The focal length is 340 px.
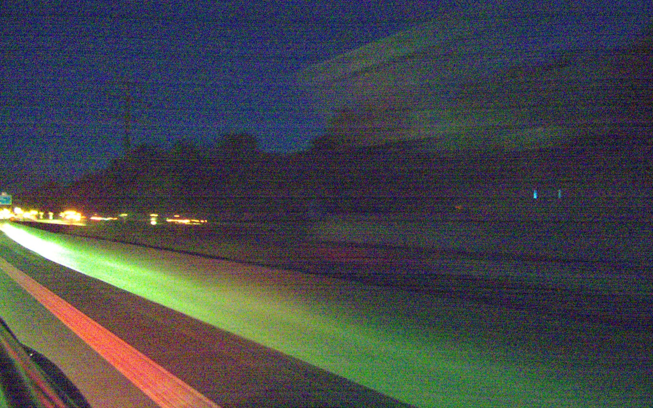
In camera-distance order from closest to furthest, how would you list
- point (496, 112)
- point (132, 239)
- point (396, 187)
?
1. point (496, 112)
2. point (132, 239)
3. point (396, 187)

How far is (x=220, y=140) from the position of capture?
59.4 metres

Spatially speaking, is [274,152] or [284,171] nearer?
[284,171]

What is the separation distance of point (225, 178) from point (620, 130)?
4344 centimetres

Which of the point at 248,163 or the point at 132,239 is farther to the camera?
the point at 248,163

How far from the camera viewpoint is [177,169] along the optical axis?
186ft

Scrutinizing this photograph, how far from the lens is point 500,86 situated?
3235 millimetres

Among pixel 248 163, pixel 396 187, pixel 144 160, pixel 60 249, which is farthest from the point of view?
pixel 144 160

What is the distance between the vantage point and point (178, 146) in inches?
2304

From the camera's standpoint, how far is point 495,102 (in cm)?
368

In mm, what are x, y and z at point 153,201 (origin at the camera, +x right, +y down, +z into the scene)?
(-26310, -243, 53142)

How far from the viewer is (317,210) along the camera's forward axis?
29.5 metres

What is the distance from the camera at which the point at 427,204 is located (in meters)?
25.6

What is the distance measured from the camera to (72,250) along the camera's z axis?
9.13m

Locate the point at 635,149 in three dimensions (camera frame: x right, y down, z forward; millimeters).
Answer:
(18484, -3072, 19941)

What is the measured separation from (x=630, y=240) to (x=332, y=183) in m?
22.9

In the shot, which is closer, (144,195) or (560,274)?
(560,274)

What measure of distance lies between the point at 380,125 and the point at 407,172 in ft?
80.7

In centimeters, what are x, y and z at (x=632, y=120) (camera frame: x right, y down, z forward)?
(1955, -504, 2134)

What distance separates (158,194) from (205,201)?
785cm

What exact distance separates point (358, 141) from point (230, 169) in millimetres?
20566

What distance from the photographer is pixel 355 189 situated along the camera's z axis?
31147 mm

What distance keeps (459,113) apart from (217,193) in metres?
49.8
